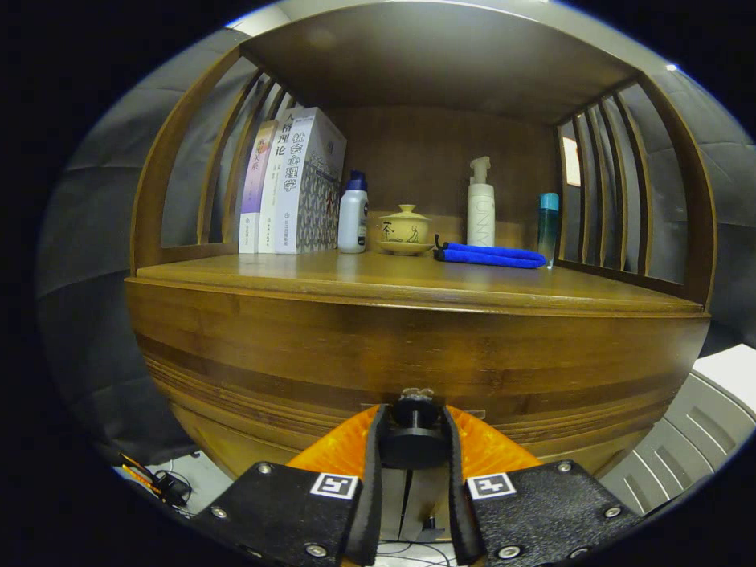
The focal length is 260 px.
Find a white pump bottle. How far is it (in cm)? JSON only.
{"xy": [480, 205], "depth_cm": 36.7}
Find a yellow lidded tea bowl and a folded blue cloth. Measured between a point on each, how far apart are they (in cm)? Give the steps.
Yellow lidded tea bowl: pixel (404, 230), depth: about 34.2 cm
Folded blue cloth: pixel (492, 255), depth: about 30.5 cm
Offset across the image: about 11.7 cm
Depth offset = 34.2 - 30.5 = 3.7 cm
Total distance = sqrt(offset across the image^2 + depth offset^2) = sqrt(11.7^2 + 3.7^2) = 12.3 cm
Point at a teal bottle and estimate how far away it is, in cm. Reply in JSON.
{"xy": [548, 225], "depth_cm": 36.5}
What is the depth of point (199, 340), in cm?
13.5
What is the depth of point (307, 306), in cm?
12.7
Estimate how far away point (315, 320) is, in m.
0.13
